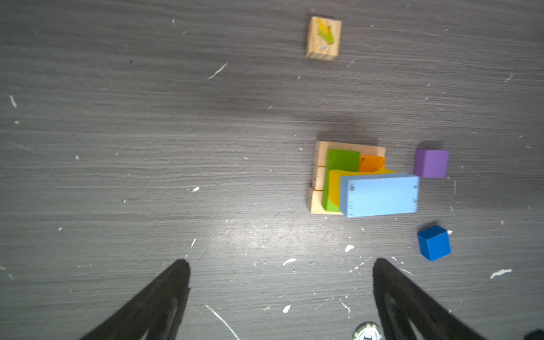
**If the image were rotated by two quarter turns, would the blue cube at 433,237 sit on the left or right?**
left

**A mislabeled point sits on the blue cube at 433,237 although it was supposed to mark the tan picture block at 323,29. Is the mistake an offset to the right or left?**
right

